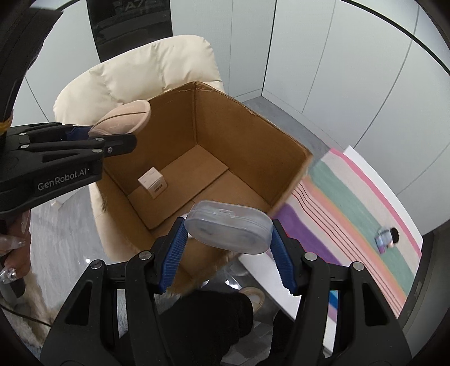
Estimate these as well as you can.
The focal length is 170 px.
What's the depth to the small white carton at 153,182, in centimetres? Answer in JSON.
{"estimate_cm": 38.1}
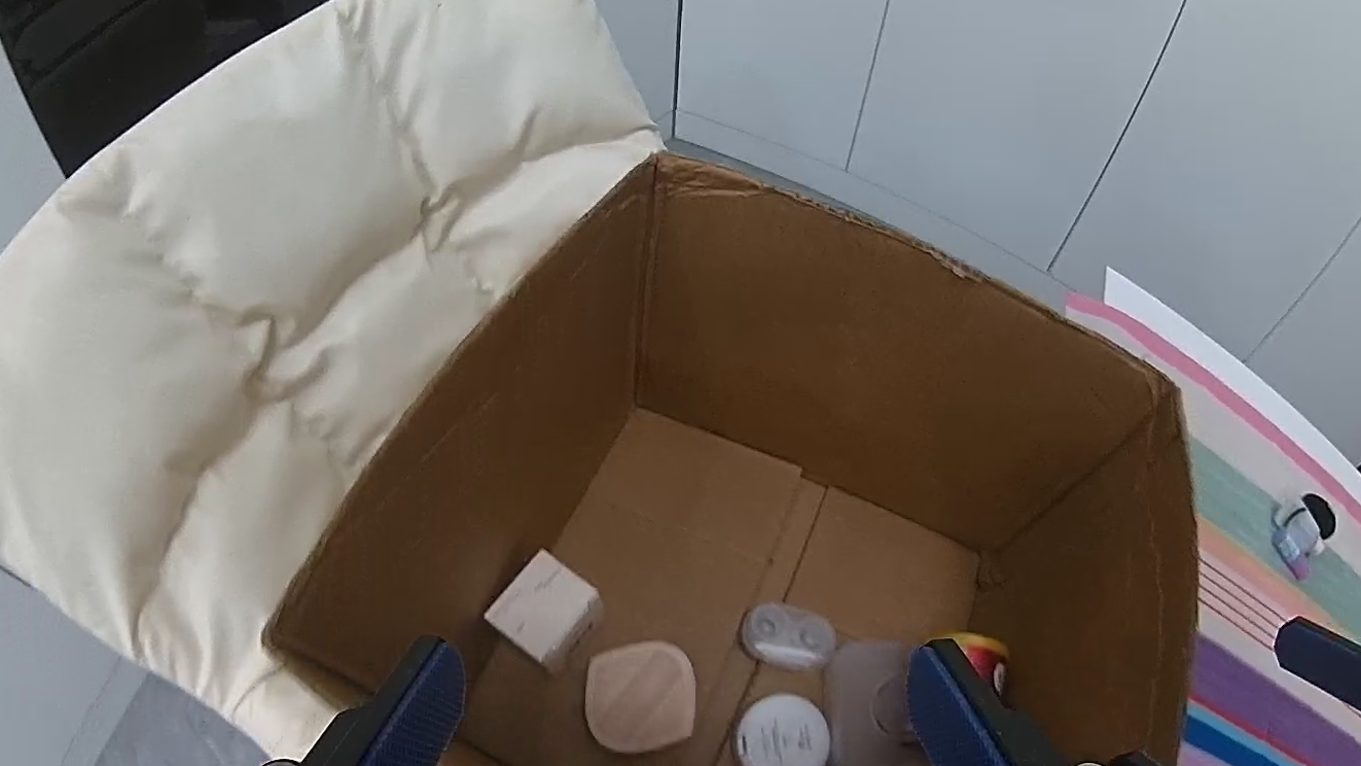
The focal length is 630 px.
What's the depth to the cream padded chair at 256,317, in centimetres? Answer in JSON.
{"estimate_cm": 28.7}
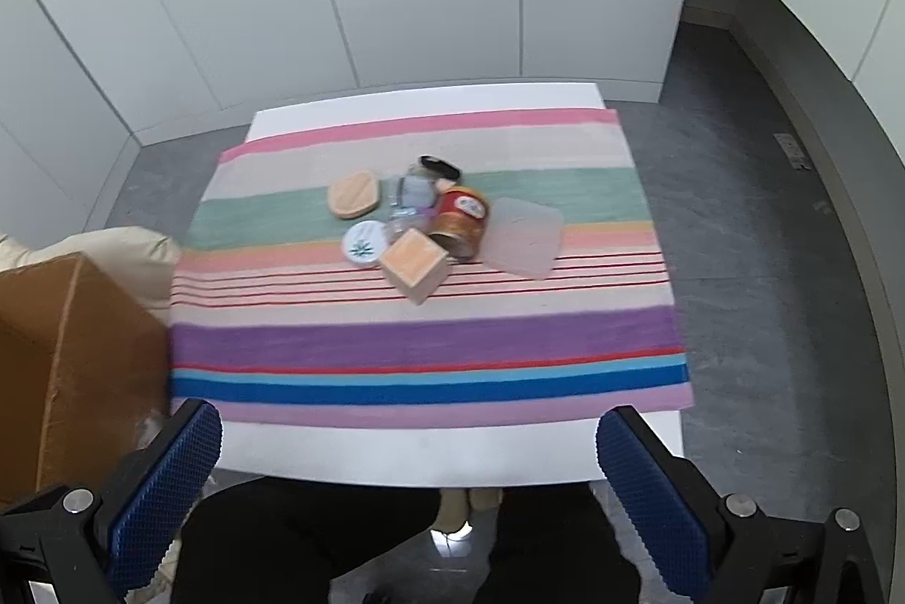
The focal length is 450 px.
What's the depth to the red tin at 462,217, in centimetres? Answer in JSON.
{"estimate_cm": 46.4}
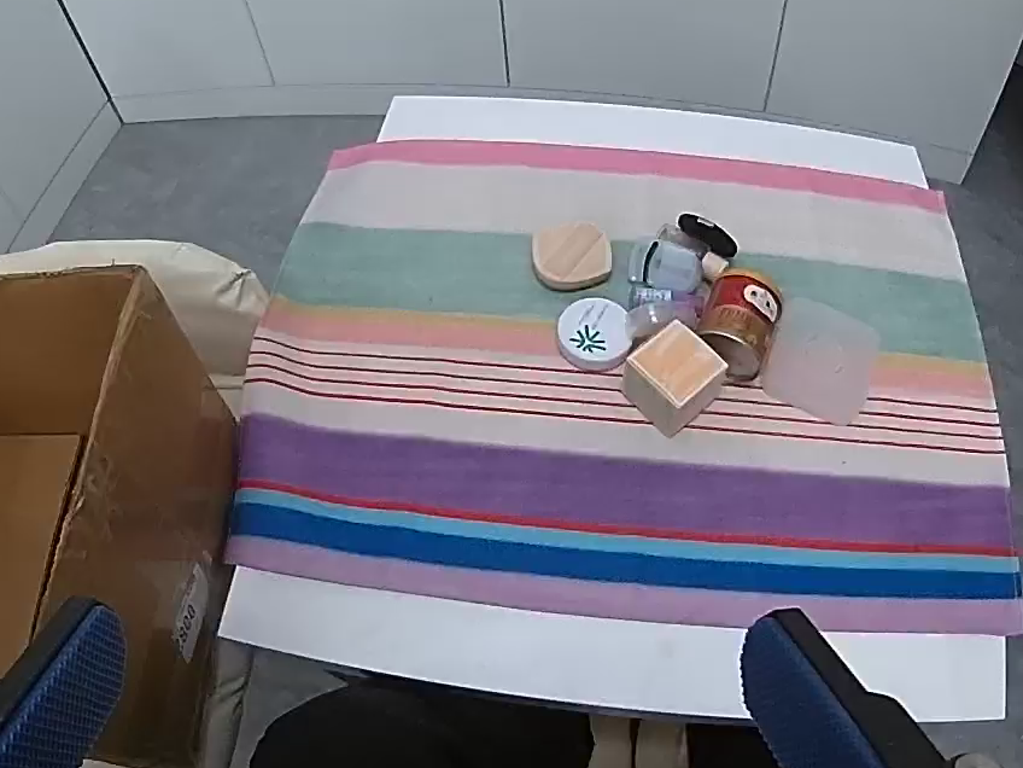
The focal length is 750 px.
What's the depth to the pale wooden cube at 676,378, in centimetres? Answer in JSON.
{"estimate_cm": 47.2}
